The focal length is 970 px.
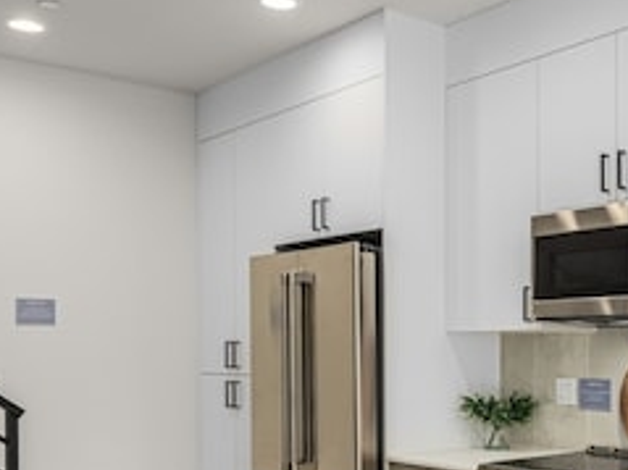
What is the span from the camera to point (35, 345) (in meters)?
4.91

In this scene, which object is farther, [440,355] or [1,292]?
[1,292]

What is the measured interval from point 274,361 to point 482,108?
1393 millimetres

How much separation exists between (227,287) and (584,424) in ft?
6.85

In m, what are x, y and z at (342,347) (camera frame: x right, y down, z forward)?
(0.12, 0.45, 3.86)

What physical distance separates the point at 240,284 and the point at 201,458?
995mm

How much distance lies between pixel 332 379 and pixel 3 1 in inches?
76.2

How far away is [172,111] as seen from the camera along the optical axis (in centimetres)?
542

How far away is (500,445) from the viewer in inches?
156

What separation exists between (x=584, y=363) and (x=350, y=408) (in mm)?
943

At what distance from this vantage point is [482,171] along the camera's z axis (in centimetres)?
389

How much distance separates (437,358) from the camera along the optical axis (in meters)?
4.00

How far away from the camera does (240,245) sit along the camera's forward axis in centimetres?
501

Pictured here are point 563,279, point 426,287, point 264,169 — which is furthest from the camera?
point 264,169

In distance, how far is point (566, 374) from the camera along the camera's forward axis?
150 inches

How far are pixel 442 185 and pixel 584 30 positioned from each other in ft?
3.01

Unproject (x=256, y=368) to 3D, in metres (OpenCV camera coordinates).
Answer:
(-0.25, 0.60, 4.42)

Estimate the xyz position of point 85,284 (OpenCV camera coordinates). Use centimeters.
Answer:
(-109, 26, 507)

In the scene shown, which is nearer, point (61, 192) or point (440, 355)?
point (440, 355)

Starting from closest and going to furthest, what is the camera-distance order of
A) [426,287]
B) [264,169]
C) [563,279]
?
[563,279] → [426,287] → [264,169]

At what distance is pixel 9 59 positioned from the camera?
500cm

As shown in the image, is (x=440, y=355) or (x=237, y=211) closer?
(x=440, y=355)

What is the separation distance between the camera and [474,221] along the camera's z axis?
3913mm
